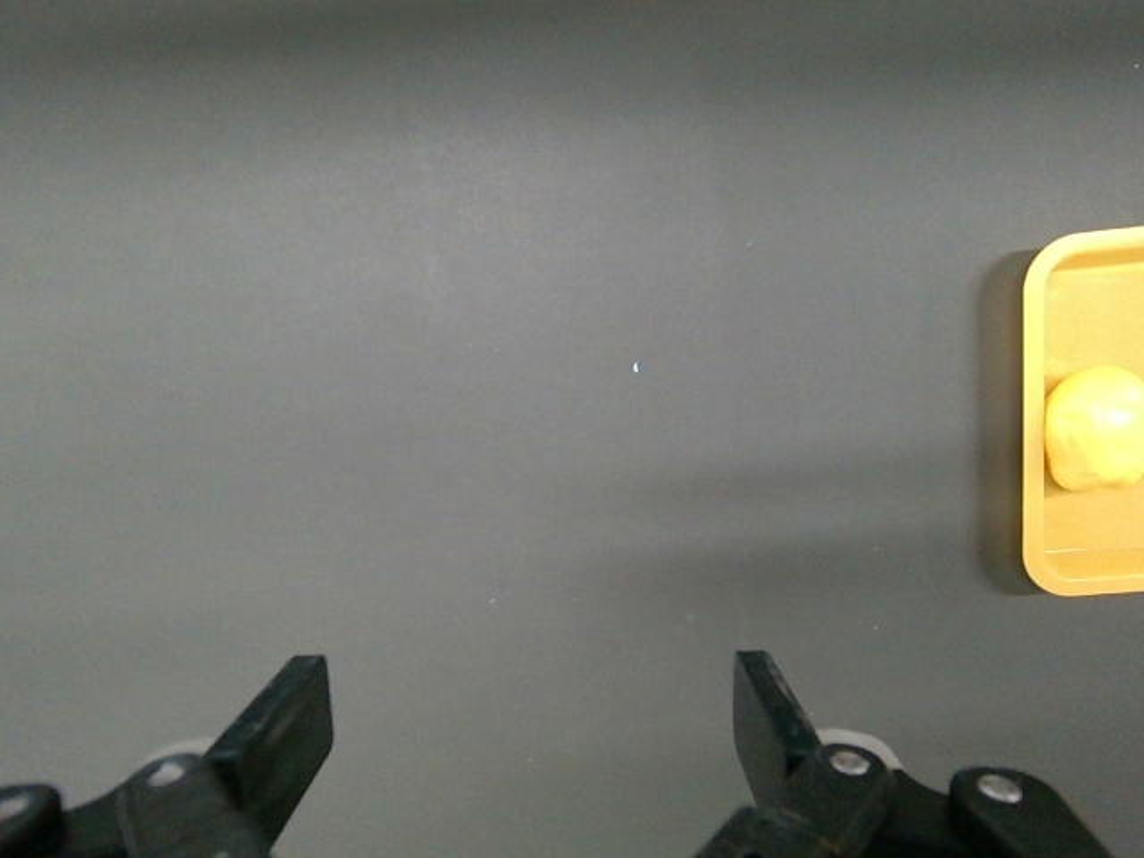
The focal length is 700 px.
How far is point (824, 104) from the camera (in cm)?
49.1
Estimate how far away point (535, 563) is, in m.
0.556
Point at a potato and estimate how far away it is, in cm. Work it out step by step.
Position in the image: (1094, 431)
Endpoints: (1093, 367), (1093, 488)
Size in the image = 488 - 367 = 121 px
True size: about 8.6 cm
Depth = focal length * true size / size in the image = 700 * 8.6 / 121 = 49.8 cm
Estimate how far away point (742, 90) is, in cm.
49.2
